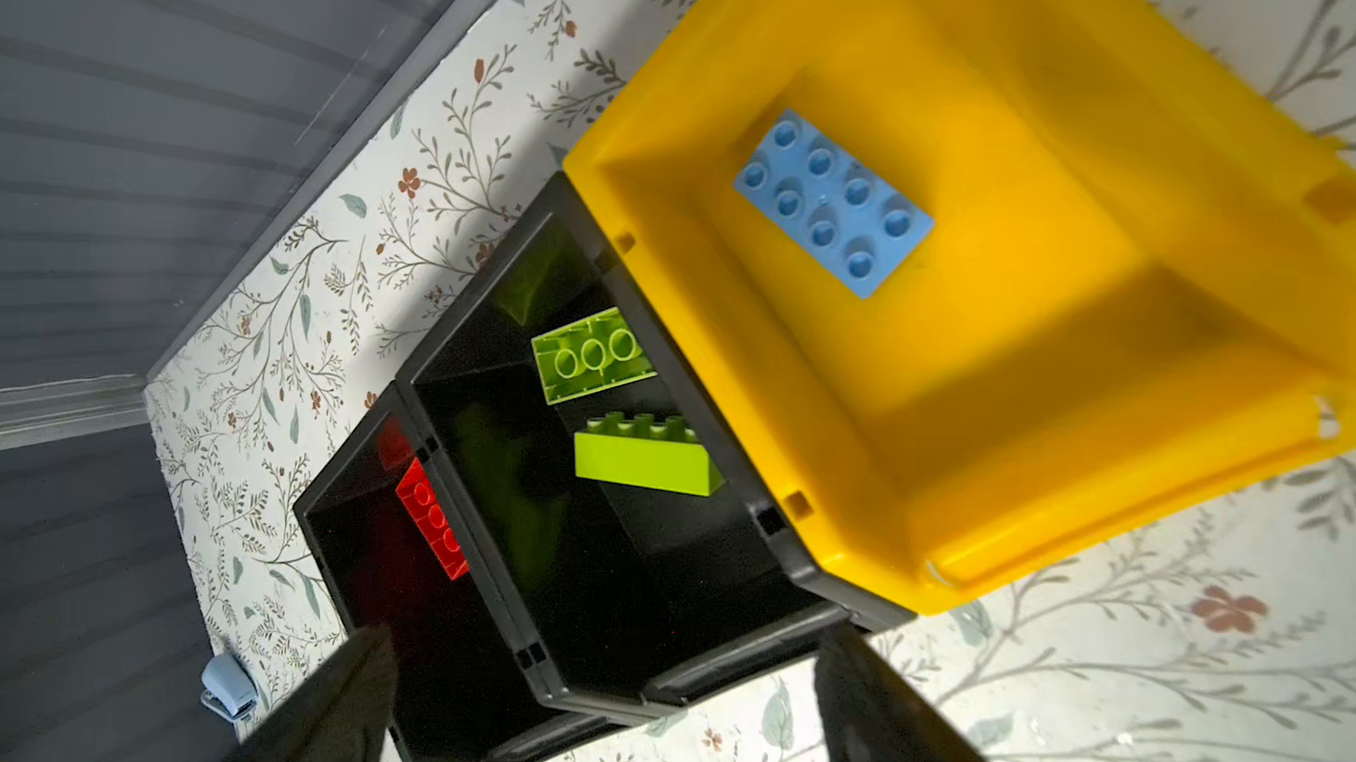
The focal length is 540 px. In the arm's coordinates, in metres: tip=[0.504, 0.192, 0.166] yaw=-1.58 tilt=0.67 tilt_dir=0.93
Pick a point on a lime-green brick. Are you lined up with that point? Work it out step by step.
Lime-green brick: at (642, 453)
Spot straight below the gripper: (749, 525)
Offset right in the image ~ -0.061 m
Offset up in the image ~ 0.002 m
Image right, in the arm's axes = (cos(yaw), sin(yaw)) = (cos(-1.58), sin(-1.58)) = (-0.009, -1.000)
Image up, in the arm's axes = (-sin(yaw), cos(yaw)) = (1.000, -0.009)
Move = offset right * image right + offset up * image up = -0.061 * (-0.009, -1.000) + 0.002 * (1.000, -0.009) = (0.003, 0.061) m
Target = tip + move = (0.504, 0.192) + (0.003, 0.061) = (0.507, 0.253) m
Distance to move = sqrt(0.003**2 + 0.061**2) = 0.061 m
Lined up (within 0.02 m)? 0.061 >= 0.02, so no
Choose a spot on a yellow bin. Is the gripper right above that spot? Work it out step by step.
Yellow bin: at (1105, 353)
Spot straight below the gripper: (749, 525)
Offset right in the image ~ 0.088 m
Offset up in the image ~ 0.046 m
Image right, in the arm's axes = (cos(yaw), sin(yaw)) = (cos(-1.58), sin(-1.58)) = (-0.009, -1.000)
Image up, in the arm's axes = (-sin(yaw), cos(yaw)) = (1.000, -0.009)
Move = offset right * image right + offset up * image up = 0.088 * (-0.009, -1.000) + 0.046 * (1.000, -0.009) = (0.045, -0.088) m
Target = tip + move = (0.504, 0.192) + (0.045, -0.088) = (0.549, 0.104) m
Distance to move = sqrt(0.045**2 + (-0.088)**2) = 0.099 m
Lined up (within 0.02 m)? 0.099 >= 0.02, so no
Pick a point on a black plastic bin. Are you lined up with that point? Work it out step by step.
Black plastic bin: at (471, 719)
Spot straight below the gripper: (749, 525)
Offset right in the image ~ -0.164 m
Offset up in the image ~ -0.150 m
Image right, in the arm's axes = (cos(yaw), sin(yaw)) = (cos(-1.58), sin(-1.58)) = (-0.009, -1.000)
Image up, in the arm's axes = (-sin(yaw), cos(yaw)) = (1.000, -0.009)
Move = offset right * image right + offset up * image up = -0.164 * (-0.009, -1.000) + (-0.150) * (1.000, -0.009) = (-0.149, 0.165) m
Target = tip + move = (0.504, 0.192) + (-0.149, 0.165) = (0.355, 0.357) m
Distance to move = sqrt((-0.149)**2 + 0.165**2) = 0.222 m
Lined up (within 0.02 m)? 0.222 >= 0.02, so no
